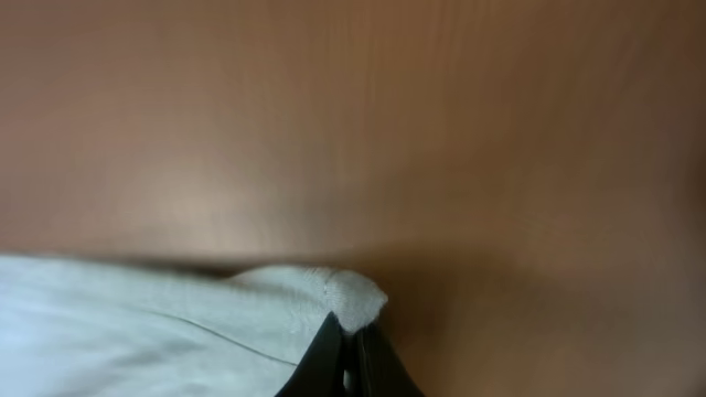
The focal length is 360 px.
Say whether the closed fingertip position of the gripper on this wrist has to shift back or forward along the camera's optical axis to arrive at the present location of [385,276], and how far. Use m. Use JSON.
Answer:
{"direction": "forward", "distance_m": 0.036}

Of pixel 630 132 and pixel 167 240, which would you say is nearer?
pixel 630 132

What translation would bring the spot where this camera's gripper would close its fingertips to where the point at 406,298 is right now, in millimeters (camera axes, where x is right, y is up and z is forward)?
(21, -1, 33)

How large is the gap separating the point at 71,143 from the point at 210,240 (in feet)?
0.348

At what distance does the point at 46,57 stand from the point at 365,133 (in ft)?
0.649

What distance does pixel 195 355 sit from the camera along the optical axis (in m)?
0.152

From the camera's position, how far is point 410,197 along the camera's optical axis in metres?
0.130

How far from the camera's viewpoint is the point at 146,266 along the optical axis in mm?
167

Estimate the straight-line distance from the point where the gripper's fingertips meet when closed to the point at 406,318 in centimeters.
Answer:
3.9

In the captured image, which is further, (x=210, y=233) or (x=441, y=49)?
(x=210, y=233)

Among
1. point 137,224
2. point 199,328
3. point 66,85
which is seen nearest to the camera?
point 199,328

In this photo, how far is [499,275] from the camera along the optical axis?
0.119m

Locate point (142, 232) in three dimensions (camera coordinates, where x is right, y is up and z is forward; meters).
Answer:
(-0.099, -0.017, 0.170)

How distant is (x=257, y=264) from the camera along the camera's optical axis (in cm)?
14.9

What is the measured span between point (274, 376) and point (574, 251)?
4.67 inches

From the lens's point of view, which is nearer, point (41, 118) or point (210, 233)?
point (210, 233)

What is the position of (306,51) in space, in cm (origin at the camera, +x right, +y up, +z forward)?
(-1.8, 6.1, 14.8)

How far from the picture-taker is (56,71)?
7.82 inches

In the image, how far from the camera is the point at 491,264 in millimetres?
120

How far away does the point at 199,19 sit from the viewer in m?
0.168

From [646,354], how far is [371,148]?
108 millimetres

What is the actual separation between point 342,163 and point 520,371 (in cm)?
9.4

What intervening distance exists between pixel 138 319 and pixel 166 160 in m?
0.074

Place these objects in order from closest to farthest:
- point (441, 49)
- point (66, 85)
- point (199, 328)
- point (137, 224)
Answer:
point (441, 49), point (199, 328), point (137, 224), point (66, 85)

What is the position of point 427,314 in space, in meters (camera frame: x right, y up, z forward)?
(0.027, -0.041, 0.125)

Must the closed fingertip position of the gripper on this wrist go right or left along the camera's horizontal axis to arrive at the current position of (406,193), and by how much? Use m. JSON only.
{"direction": "right", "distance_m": 0.021}

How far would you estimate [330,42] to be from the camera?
0.475ft
